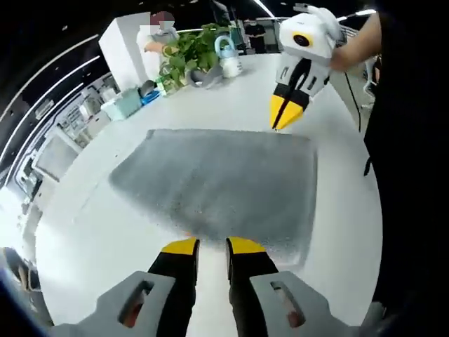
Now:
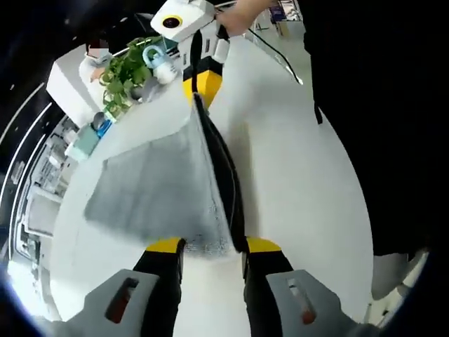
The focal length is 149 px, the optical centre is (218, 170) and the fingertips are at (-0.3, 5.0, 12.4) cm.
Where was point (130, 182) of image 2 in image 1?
[179, 162]
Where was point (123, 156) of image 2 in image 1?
[173, 133]
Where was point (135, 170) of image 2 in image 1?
[190, 153]
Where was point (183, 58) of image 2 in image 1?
[280, 72]
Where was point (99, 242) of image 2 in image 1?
[118, 211]
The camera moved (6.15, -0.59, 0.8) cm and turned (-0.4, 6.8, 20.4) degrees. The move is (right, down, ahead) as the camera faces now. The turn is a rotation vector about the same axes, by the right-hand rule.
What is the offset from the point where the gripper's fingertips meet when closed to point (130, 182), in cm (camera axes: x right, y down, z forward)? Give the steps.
In image 1: (179, 162)
Lens distortion: too large to triangulate
Depth: about 21.4 cm
Right of the camera: about -14.5 cm
Down from the camera: about 2.0 cm
Offset = (right, down, depth) - fingertips = (-14.5, 2.0, 21.4) - (-0.3, 5.0, 12.4) = (-14.2, -3.0, 9.0) cm
Would closing now pinch that exact spot? no
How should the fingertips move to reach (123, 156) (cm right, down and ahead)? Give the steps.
In image 1: (173, 133)
Lens distortion: too large to triangulate
Depth: about 27.4 cm
Right of the camera: about -20.6 cm
Down from the camera: about -3.0 cm
Offset = (right, down, depth) - fingertips = (-20.6, -3.0, 27.4) - (-0.3, 5.0, 12.4) = (-20.3, -8.0, 15.0) cm
Would closing now pinch that exact spot? no
